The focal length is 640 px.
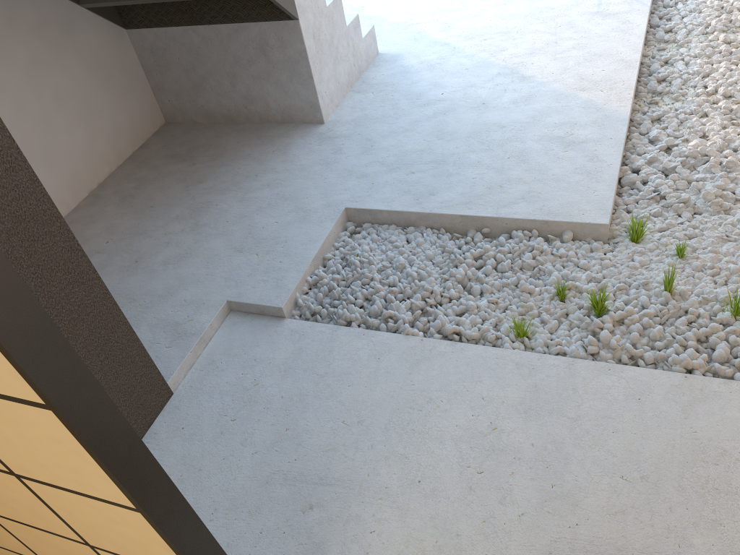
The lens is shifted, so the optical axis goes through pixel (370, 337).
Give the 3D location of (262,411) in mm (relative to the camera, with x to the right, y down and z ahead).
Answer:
(-392, 269, 2331)

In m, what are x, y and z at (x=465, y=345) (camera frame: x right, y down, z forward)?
(0.35, 0.03, 2.38)

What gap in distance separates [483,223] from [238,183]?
1.36 m

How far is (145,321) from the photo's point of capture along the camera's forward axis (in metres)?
2.72

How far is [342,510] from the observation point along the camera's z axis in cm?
199

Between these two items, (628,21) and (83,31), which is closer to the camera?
(83,31)

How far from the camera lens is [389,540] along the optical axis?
1890 millimetres

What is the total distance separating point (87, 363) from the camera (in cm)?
205

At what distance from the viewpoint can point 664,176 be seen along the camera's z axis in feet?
9.47

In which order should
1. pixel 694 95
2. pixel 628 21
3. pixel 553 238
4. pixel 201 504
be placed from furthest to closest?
pixel 628 21, pixel 694 95, pixel 553 238, pixel 201 504

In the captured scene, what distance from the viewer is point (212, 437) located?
7.51 ft

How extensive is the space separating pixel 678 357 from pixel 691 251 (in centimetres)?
63

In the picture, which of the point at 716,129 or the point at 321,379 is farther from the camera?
the point at 716,129

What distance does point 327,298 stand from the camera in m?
2.75

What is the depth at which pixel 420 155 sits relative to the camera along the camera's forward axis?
326cm

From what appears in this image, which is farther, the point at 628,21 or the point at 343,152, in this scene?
the point at 628,21

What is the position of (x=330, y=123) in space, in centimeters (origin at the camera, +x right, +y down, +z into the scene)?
(-23, -123, 368)

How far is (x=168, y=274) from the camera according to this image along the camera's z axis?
2.93m

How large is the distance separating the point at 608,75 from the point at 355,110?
1.42 metres

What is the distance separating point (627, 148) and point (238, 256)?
195 centimetres

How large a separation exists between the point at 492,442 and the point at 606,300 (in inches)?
31.2

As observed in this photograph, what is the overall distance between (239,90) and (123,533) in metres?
3.20

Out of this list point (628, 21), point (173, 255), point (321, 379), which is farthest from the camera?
point (628, 21)
